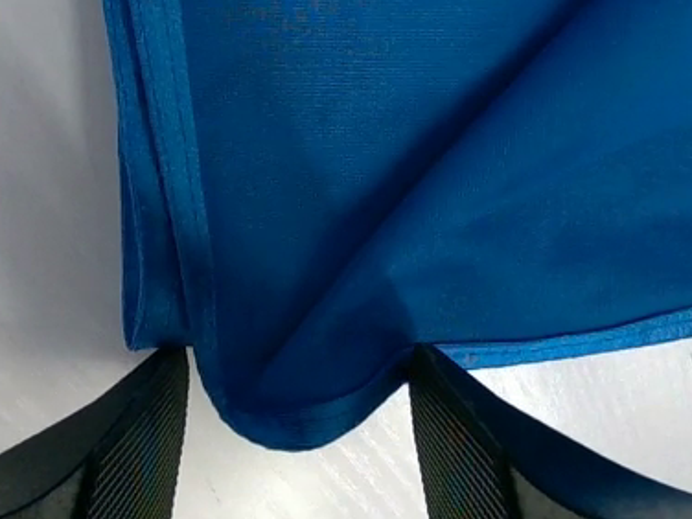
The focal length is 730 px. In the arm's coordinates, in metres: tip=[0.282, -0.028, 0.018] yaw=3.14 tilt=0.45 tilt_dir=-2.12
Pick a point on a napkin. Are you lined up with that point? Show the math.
Napkin: at (459, 107)
Where the gripper would land: (295, 363)
Error right in the image ≈ 0.034 m
Error up in the image ≈ 0.050 m
Image right, in the arm's axes = (cos(yaw), sin(yaw)) = (cos(3.14), sin(3.14)) = (-1.000, 0.002)
Image up, in the arm's axes = (-sin(yaw), cos(yaw)) = (-0.002, -1.000)
Move = error right × image right + error up × image up = 0.034 × (-1.000, 0.002) + 0.050 × (-0.002, -1.000) = (-0.034, -0.050) m
Goal = tip + move = (0.282, -0.028) + (-0.034, -0.050) = (0.248, -0.078) m
Length of the move = √((-0.034)² + (-0.050)²) = 0.060 m
Lined up (within 0.02 m)? 0.060 ≥ 0.02, so no
